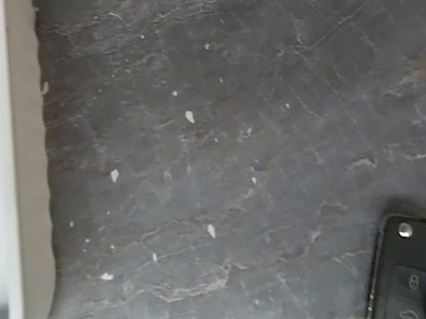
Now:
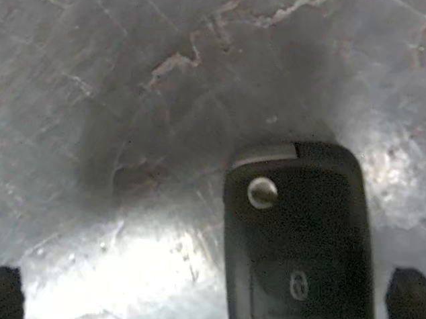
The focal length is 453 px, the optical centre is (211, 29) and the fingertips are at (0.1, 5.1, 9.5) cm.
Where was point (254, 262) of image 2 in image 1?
[394, 264]
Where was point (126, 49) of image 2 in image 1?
[343, 148]
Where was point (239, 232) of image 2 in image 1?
[389, 247]
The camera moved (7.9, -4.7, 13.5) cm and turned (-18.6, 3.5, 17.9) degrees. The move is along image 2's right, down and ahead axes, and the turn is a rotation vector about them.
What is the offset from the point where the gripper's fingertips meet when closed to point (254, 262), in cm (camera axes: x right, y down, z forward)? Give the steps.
In image 1: (394, 264)
Lens distortion: small
Without the rotation = (394, 264) rotated by (18.6, -3.5, -17.9) degrees = (384, 44)
Disparity in y = 44 - 262 = -218 px
Pixels from centre = 44 - 29 = 15 px
Depth = (focal length * move down - pixels from centre * move ahead) / disparity = (453 * (-4.7) - 15 * 13.5) / (-218) = (-2129.1 - 202.5) / (-218) = -2331.6 / (-218) = 10.7 cm
Right of the camera: about 1.0 cm
Down from the camera: about 5.1 cm
Offset = (right, down, depth) - fingertips = (1.0, 5.1, 10.7) - (0.1, 5.1, 9.5) = (0.9, 0.0, 1.2) cm
Would the fingertips close on that exact spot? maybe
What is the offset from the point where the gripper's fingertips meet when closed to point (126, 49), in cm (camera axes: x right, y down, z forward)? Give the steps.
In image 1: (343, 148)
Lens distortion: small
Without the rotation = (343, 148) rotated by (18.6, -3.5, -17.9) degrees = (318, -40)
Disparity in x = 318 - 126 = 192 px
Pixels from centre = 318 - 211 = 107 px
Depth = (focal length * move right - pixels from centre * move ahead) / disparity = (453 * 7.9 - 107 * 13.5) / 192 = (3578.7 - 1444.5) / 192 = 2134.2 / 192 = 11.1 cm
Right of the camera = (x - centre x) * depth / focal length = (126 - 211) * 11.1 / 453 = -2.1 cm
Down from the camera = (y - centre y) * depth / focal length = (49 - 29) * 11.1 / 453 = 0.5 cm
Offset = (right, down, depth) - fingertips = (-2.1, 0.5, 11.1) - (0.1, 5.1, 9.5) = (-2.2, -4.6, 1.6) cm
Would the fingertips close on that exact spot? no
